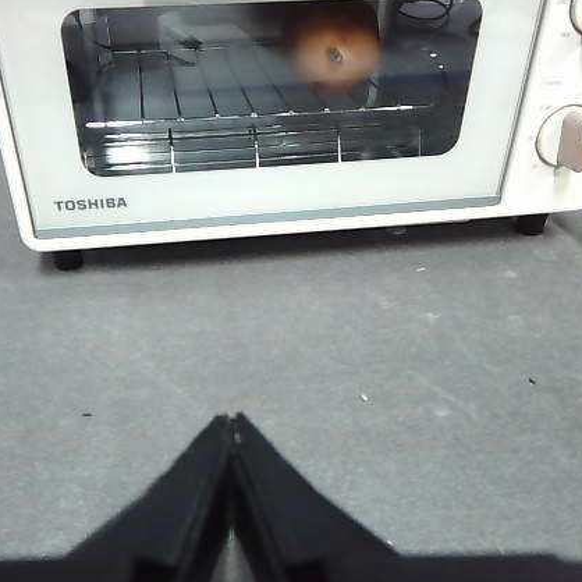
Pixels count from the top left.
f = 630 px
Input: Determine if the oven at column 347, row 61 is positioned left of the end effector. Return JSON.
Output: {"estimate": false}
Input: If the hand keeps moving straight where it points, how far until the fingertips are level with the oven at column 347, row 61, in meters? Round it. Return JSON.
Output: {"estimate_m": 0.27}
